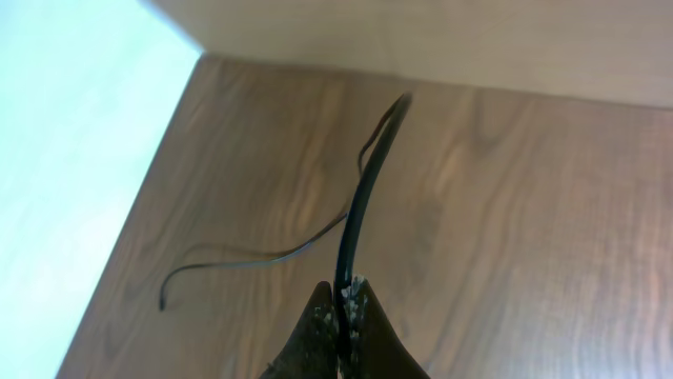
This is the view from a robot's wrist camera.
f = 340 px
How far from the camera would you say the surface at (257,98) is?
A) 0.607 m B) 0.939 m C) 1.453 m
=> A)
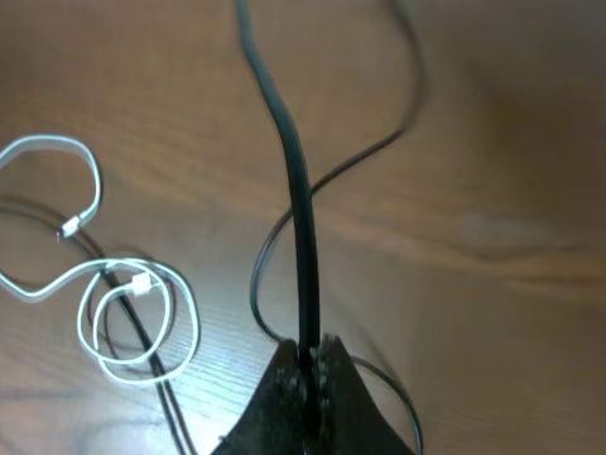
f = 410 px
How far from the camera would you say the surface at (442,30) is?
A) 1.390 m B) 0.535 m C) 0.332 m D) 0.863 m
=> C)
